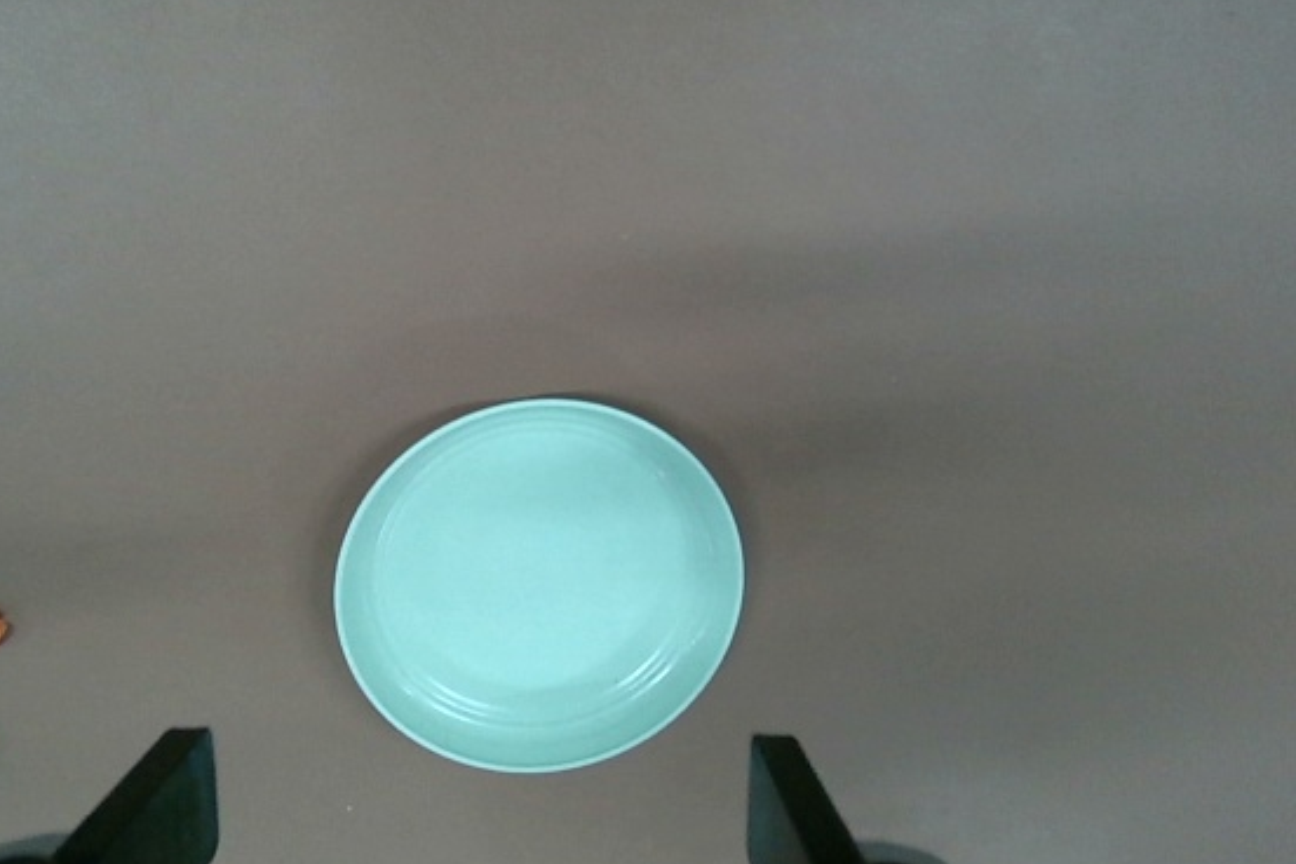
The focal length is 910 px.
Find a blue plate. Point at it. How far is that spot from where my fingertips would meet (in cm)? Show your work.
Where the fingertips would meet: pixel (490, 754), depth ≈ 16.4 cm
Blue plate: pixel (541, 562), depth ≈ 45.7 cm
Ahead = object depth - fingertip depth = 45.7 - 16.4 = 29.3 cm
Right of the fingertips ≈ 0.6 cm
Down from the fingertips ≈ 1.0 cm
Distance = √(ahead² + right² + down²) = √(29.3² + 0.6² + 1.0²) = 29.3 cm
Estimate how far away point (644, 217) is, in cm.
41.5
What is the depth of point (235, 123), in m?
0.385
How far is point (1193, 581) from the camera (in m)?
0.504
